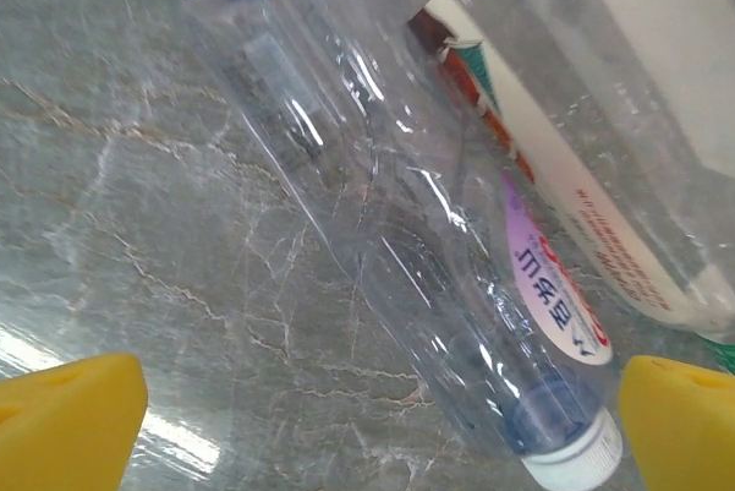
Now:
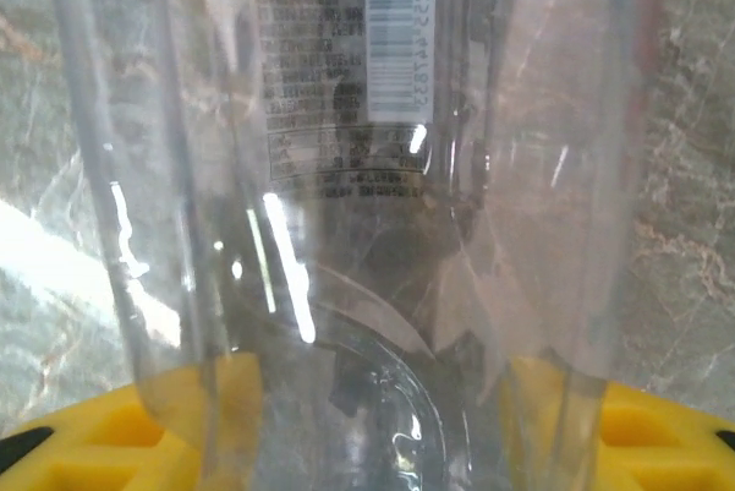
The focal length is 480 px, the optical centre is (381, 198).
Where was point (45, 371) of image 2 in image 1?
[71, 309]
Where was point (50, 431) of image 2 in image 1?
on the gripper
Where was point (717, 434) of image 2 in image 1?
on the gripper
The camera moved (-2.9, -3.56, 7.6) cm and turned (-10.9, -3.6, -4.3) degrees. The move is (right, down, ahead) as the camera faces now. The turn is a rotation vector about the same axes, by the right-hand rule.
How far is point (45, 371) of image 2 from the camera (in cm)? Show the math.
Same point in image 1: (71, 309)
Lens distortion: small
Without the rotation = (71, 309) rotated by (10.9, 3.6, 4.3) degrees = (114, 193)
Shift in y = 193 − 371 = -178 px
Pixels from centre = 193 − 198 = -5 px
Depth = (focal length × move down − pixels from centre × move ahead) / shift = (480 × (-3.56) − (-5) × 7.6) / (-178) = (-1708.8 − (-38)) / (-178) = -1670.8 / (-178) = 9.4 cm
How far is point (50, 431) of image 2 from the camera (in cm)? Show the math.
Same point in image 1: it moves with the camera, so can't triangulate
Estimated depth ≈ 6.3 cm
